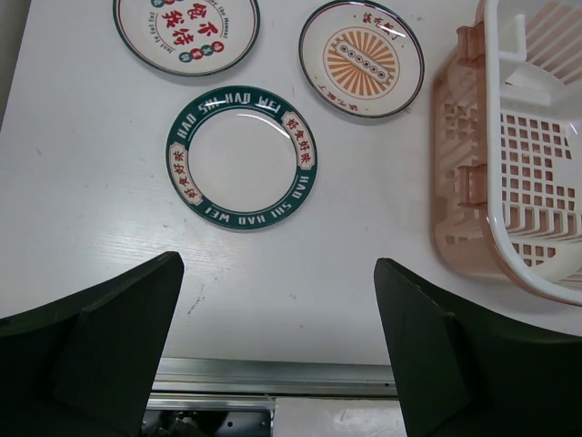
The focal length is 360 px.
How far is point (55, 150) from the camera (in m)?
0.449
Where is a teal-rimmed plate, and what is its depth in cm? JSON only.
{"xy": [191, 38], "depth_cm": 50.5}
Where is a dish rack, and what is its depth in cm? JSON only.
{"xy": [507, 88], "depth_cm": 55.0}
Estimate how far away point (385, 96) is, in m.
0.548
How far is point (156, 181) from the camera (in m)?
0.465
